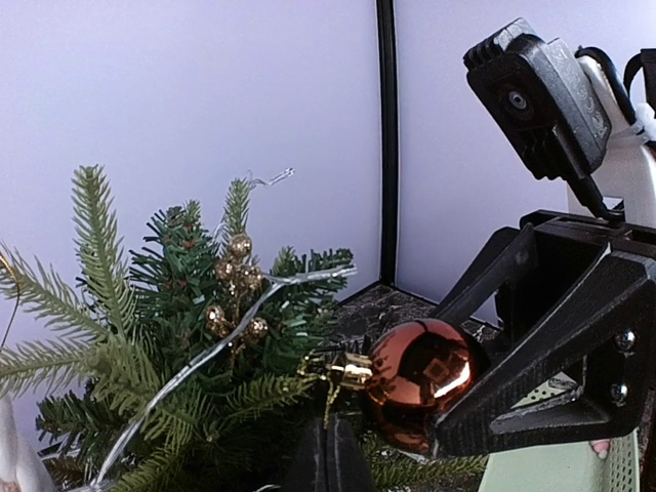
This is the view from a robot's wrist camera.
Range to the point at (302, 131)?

Estimated at 65.5 cm.

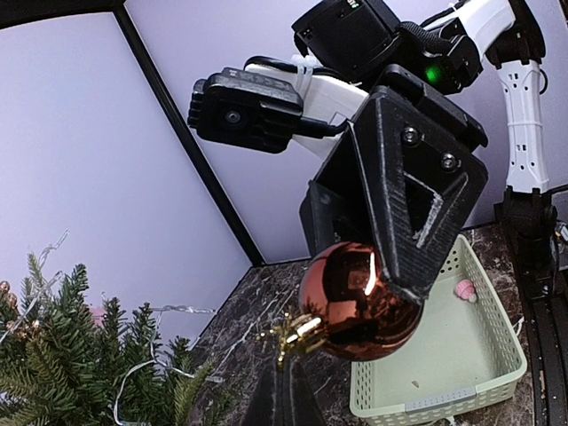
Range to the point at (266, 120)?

Estimated at 14.0 cm.

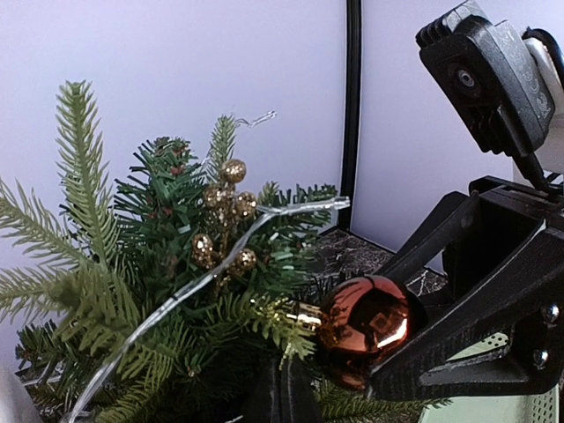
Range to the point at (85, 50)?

Estimated at 35.4 cm.

